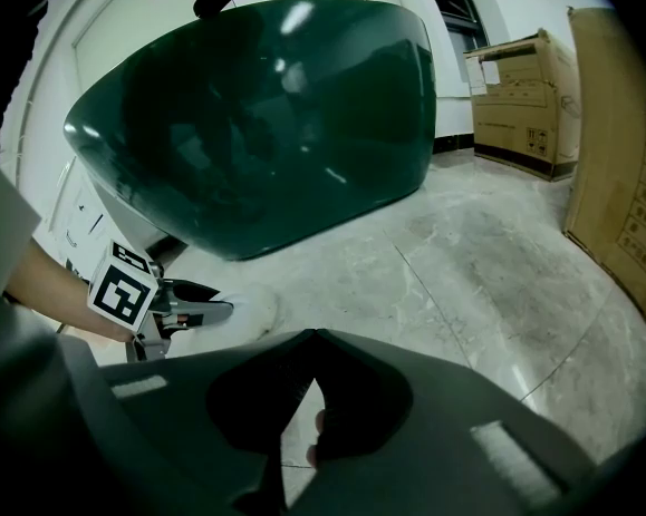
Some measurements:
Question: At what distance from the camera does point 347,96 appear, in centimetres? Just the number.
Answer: 24.1

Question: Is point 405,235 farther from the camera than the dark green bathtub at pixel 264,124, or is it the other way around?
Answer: point 405,235

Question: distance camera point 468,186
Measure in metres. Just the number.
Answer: 0.417

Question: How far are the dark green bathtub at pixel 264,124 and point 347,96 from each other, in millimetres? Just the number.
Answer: 166

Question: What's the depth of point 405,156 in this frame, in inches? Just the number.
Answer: 14.3

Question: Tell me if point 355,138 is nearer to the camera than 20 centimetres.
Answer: no

